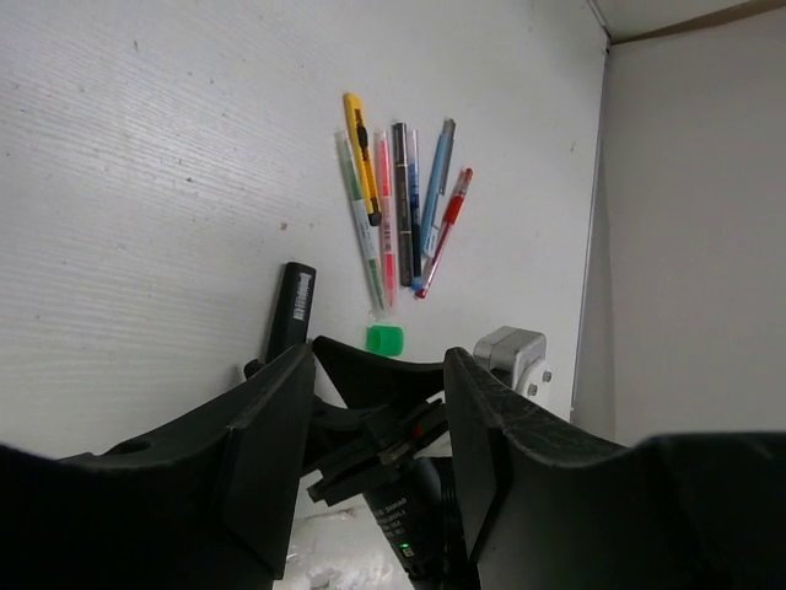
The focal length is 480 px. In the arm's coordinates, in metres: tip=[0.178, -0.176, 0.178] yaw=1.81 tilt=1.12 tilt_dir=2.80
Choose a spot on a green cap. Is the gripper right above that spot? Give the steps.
Green cap: pixel (383, 338)
Going straight down, the gripper lands at: (149, 323)
Gap right in the image ≈ 0.178 m
Gap up in the image ≈ -0.024 m
Image right, in the arm's axes = (cos(yaw), sin(yaw)) = (cos(1.81), sin(1.81)) = (-0.237, 0.972)
Image up, in the arm's axes = (-sin(yaw), cos(yaw)) = (-0.972, -0.237)
Move = gap right × image right + gap up × image up = 0.178 × (-0.237, 0.972) + (-0.024) × (-0.972, -0.237) = (-0.019, 0.179) m
New position = tip + move = (0.178, -0.176) + (-0.019, 0.179) = (0.159, 0.003) m
Distance to move = √((-0.019)² + 0.179²) = 0.180 m
Lined up (within 0.02 m)? 0.180 ≥ 0.02, so no
